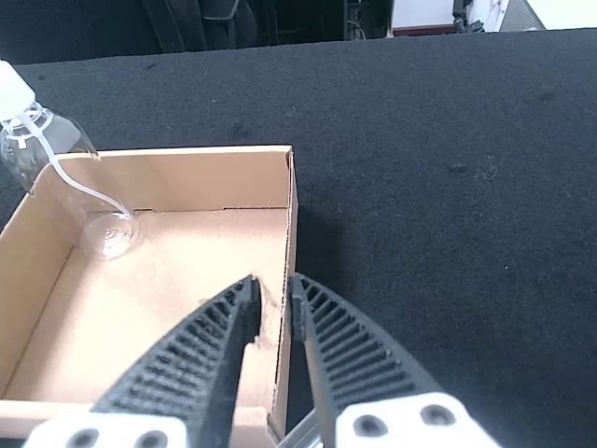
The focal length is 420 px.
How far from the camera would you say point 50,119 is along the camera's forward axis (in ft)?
0.685

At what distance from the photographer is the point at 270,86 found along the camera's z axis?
1.140 ft

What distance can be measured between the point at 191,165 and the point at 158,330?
0.097 meters

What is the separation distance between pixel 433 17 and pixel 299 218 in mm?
1409

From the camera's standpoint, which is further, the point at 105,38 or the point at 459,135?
the point at 105,38

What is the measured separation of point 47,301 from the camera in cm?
26.0

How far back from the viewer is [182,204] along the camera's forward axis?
28.5 centimetres

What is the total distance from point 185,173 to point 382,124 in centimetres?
14.5

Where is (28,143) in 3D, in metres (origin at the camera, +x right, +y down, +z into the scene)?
(-0.127, -0.037, 0.204)

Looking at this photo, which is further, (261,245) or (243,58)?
(243,58)

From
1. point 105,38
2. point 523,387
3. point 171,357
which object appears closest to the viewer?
point 171,357

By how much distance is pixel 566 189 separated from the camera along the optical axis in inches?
10.11

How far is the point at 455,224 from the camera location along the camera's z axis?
0.823ft

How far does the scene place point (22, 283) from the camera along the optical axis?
0.797 feet

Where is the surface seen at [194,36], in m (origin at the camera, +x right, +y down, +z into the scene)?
(-0.147, -0.278, 0.643)

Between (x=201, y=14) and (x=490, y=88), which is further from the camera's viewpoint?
(x=201, y=14)

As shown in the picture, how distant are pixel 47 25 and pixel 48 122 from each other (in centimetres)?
42.4

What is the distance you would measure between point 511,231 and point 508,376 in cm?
8.3

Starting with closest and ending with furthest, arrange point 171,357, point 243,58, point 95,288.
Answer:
1. point 171,357
2. point 95,288
3. point 243,58

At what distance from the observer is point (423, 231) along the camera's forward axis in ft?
0.821

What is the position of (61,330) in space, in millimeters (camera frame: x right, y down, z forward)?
(-134, 64, 247)

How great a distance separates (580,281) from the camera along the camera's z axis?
223mm

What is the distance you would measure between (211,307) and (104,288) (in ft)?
0.572
